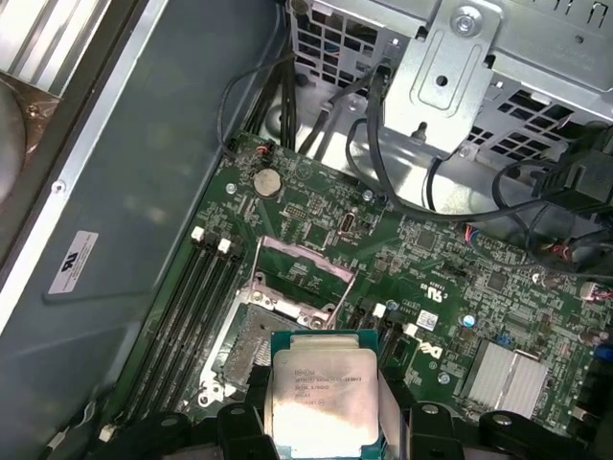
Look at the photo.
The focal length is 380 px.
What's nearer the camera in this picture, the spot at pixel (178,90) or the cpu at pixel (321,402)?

the cpu at pixel (321,402)

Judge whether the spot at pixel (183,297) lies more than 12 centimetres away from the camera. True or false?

true

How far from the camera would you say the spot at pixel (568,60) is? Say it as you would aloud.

twenty centimetres

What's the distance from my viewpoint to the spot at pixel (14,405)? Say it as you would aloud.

seventeen centimetres

